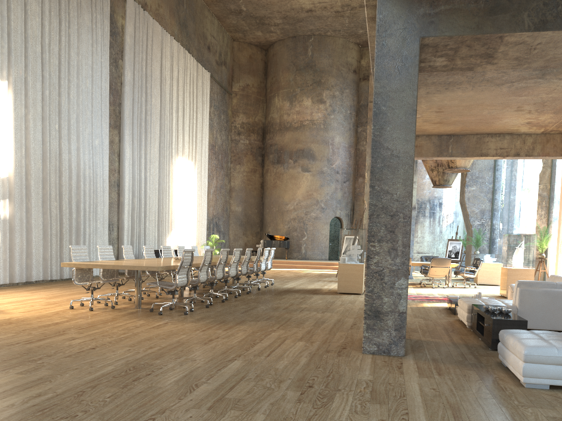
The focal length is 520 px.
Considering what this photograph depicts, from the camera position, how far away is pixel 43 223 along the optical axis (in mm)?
12784

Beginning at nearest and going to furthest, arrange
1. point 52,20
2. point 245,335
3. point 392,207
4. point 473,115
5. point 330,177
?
point 392,207 < point 245,335 < point 473,115 < point 52,20 < point 330,177

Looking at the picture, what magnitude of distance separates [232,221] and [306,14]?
10520 mm

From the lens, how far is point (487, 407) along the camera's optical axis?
12.1ft

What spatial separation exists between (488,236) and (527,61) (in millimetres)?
13550

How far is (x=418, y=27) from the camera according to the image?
560cm

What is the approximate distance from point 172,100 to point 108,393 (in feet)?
58.4

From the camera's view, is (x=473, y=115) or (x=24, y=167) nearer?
(x=473, y=115)

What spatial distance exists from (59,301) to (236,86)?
2105cm

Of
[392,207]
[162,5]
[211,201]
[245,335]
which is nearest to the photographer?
[392,207]

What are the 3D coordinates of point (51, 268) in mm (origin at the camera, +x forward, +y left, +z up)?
(12982, 5740, -1431)

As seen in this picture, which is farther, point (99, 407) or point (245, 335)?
point (245, 335)

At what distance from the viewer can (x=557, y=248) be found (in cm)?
1237

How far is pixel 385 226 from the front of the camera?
552cm

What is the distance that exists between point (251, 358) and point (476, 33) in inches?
154

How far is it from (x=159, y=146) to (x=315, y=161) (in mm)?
9961

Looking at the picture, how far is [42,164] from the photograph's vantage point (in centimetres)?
1287

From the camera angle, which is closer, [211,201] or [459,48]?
[459,48]

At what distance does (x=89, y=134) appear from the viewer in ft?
48.7

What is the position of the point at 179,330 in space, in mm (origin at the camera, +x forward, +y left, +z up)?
(6598, 1307, -1531)

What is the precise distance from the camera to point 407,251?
17.9 feet

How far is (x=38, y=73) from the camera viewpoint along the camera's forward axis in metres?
12.8

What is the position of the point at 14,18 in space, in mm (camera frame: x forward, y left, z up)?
(12061, 5807, 4128)
